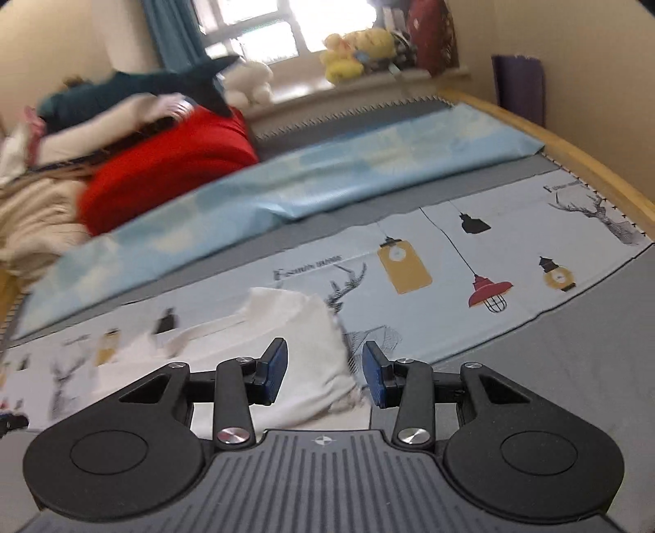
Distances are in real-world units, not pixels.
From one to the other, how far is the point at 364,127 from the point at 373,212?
1.747ft

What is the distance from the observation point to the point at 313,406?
0.351 m

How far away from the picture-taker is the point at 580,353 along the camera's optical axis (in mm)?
290

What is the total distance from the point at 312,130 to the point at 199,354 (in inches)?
37.06

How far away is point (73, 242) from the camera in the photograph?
75.7 centimetres

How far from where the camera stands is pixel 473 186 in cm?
60.4

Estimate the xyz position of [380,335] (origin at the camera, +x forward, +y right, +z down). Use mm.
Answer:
(413, 79, 80)

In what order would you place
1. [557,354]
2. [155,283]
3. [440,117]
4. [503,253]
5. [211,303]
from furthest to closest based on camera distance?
[440,117], [155,283], [211,303], [503,253], [557,354]

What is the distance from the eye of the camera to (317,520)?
37 millimetres

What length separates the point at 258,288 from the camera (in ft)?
1.720

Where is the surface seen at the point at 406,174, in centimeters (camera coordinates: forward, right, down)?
(67.0, 19.3, -23.8)

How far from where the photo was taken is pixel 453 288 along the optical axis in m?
0.435

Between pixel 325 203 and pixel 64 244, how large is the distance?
858 mm

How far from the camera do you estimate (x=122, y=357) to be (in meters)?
0.508

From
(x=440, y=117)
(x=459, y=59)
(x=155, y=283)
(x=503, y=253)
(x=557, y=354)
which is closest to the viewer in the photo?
(x=557, y=354)

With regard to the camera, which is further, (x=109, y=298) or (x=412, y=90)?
(x=412, y=90)

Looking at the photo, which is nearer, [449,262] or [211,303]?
[449,262]

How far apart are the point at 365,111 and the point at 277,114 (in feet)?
1.190

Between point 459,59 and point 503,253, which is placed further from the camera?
point 459,59

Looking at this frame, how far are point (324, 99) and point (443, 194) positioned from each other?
79.6cm

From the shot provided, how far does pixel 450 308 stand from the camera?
1.347 ft

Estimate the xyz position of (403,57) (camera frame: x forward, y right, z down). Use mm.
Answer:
(1092, 360, -986)

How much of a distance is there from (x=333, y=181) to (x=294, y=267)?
0.920 feet
